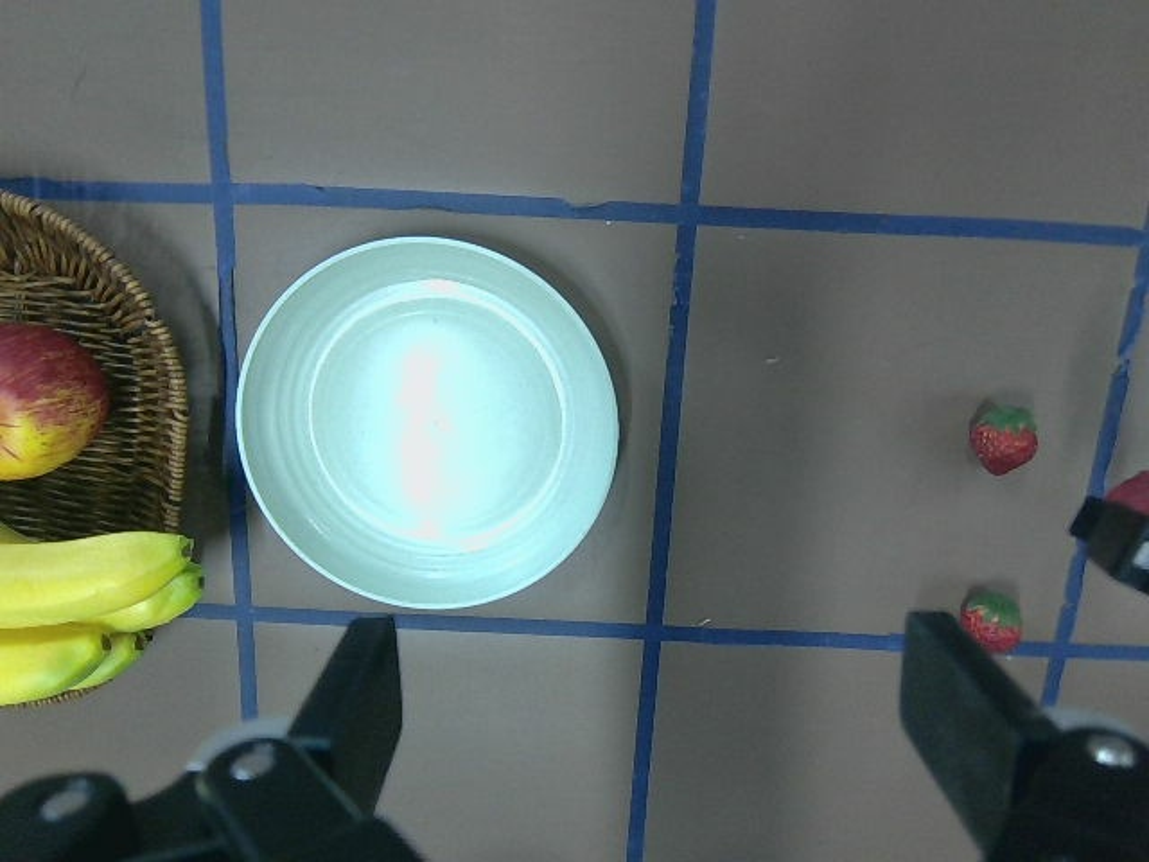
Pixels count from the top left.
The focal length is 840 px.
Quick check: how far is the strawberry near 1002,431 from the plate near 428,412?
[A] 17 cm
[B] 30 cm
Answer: B
